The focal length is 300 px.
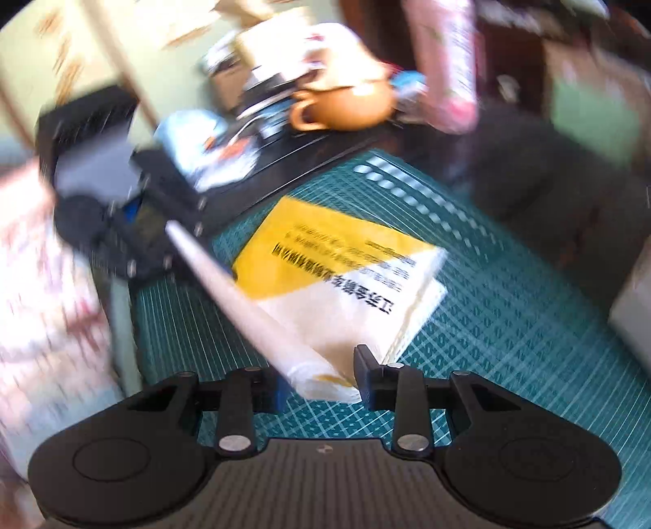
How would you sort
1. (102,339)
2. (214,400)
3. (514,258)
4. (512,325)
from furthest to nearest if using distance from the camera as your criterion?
1. (102,339)
2. (514,258)
3. (512,325)
4. (214,400)

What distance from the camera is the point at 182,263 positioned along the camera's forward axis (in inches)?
8.17

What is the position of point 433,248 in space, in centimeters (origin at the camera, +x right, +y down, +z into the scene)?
(7.7, -2.5, 20.7)

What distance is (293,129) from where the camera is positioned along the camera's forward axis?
37.0cm

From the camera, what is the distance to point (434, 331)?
0.17 metres

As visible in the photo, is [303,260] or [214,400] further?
[303,260]

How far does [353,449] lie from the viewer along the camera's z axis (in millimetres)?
55

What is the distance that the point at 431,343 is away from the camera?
0.17m

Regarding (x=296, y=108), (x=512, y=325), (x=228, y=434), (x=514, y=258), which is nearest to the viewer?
(x=228, y=434)

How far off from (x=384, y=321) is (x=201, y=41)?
1756 mm

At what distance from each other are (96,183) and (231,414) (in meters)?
0.23

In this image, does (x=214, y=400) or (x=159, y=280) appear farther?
(x=159, y=280)

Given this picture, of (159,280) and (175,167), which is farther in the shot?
(159,280)

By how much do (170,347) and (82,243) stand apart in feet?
0.37

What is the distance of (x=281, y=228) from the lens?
265 millimetres

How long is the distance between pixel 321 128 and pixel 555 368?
351mm

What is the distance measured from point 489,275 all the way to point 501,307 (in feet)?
0.08

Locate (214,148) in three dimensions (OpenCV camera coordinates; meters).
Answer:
(-0.172, -0.208, 0.410)

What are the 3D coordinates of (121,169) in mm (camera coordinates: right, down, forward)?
(-175, -97, 200)

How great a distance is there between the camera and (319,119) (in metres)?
0.33

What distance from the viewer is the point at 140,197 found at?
0.21m

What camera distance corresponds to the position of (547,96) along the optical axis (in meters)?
0.94

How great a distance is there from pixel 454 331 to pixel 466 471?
0.14 m
